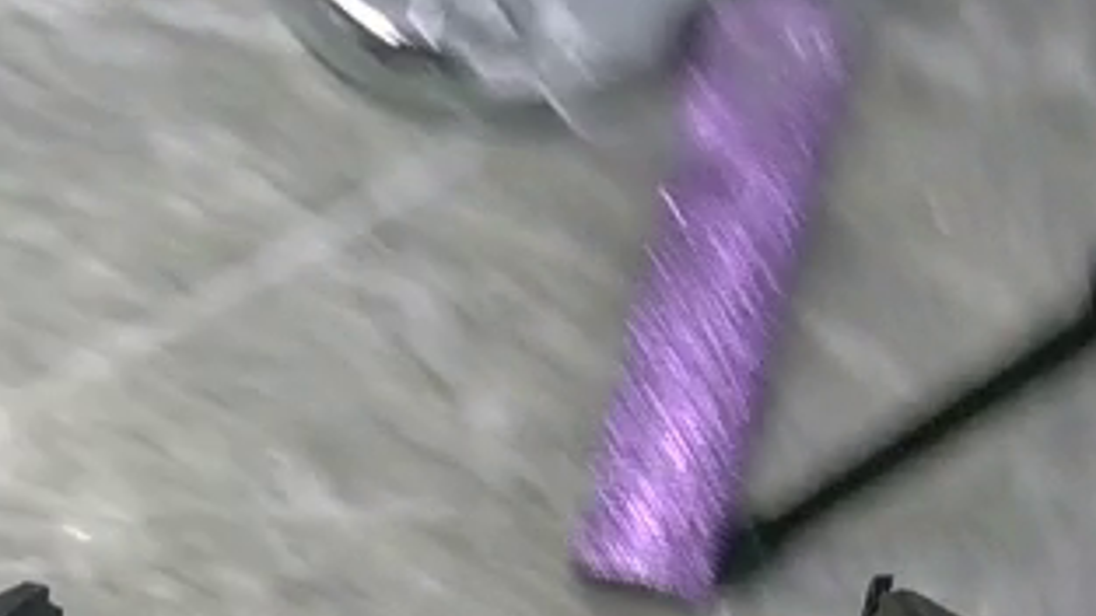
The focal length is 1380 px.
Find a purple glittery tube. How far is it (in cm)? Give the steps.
Pixel: (768, 75)
Edge pixels: (650, 273), (786, 307)
Size in the image = sqrt((786 - 650)^2 + (307 - 273)^2) = 140 px
True size ≈ 3.9 cm
Distance = focal length * true size / size in the image = 1380 * 3.9 / 140 = 38.4 cm
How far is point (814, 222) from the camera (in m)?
0.422
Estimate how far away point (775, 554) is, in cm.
36.5
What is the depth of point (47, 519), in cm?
35.5
